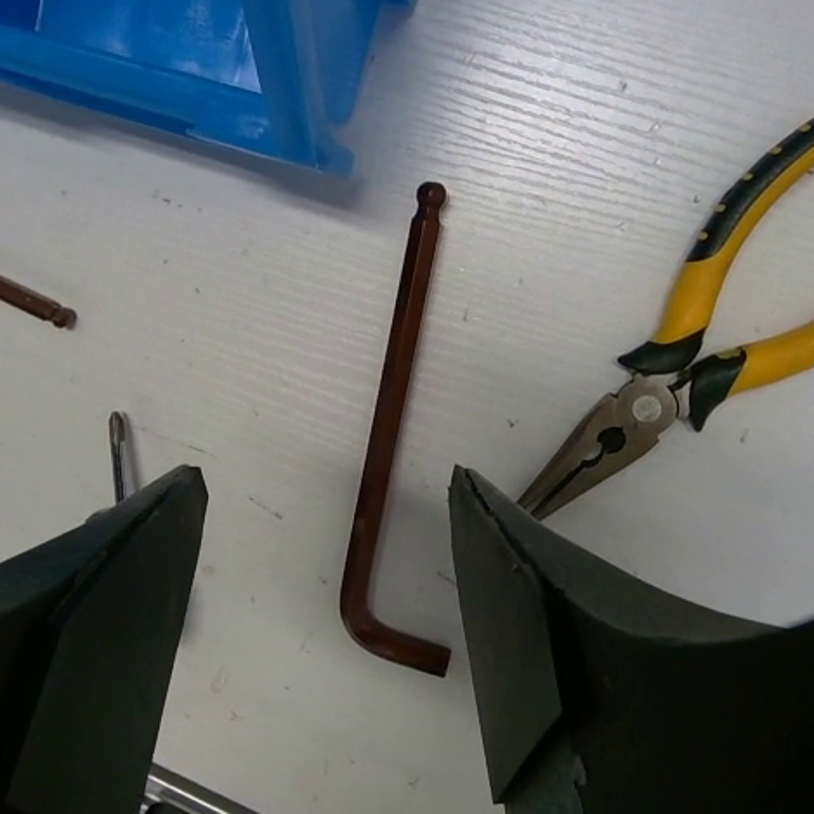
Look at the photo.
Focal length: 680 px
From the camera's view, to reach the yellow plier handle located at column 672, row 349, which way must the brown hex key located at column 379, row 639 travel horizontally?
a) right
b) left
a)
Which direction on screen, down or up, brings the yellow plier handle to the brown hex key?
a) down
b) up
a)
